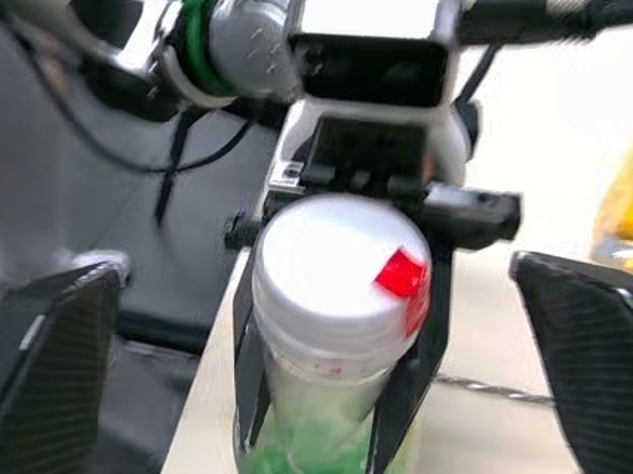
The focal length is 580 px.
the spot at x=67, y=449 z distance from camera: 7.3 cm
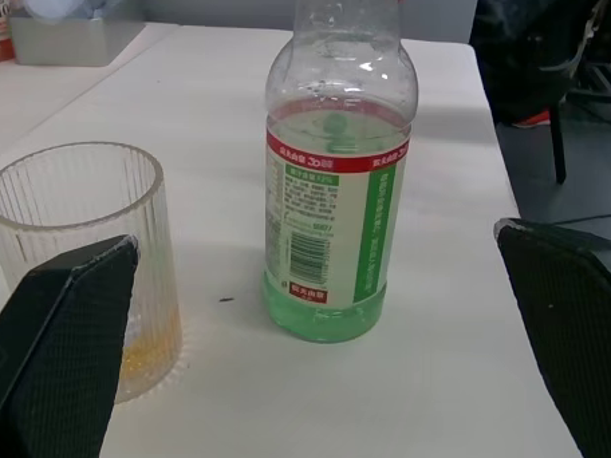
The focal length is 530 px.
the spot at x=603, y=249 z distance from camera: 7.9 cm
